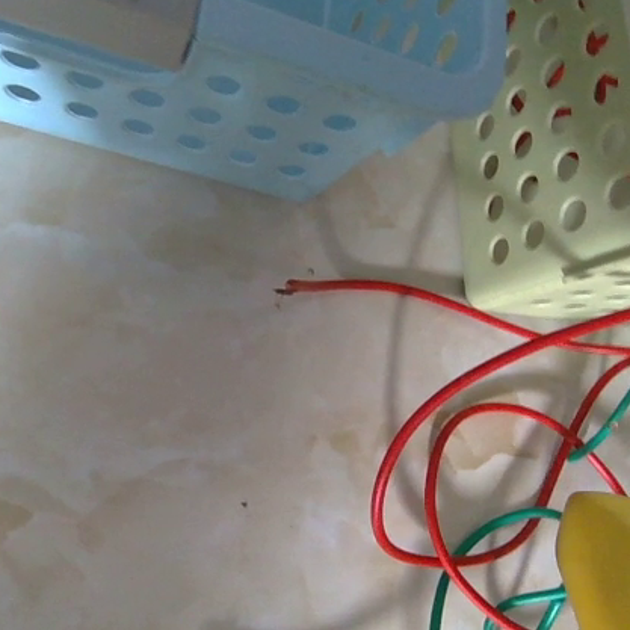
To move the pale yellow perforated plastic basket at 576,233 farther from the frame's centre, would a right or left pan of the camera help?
left
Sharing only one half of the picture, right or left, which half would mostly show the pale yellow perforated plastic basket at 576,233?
right
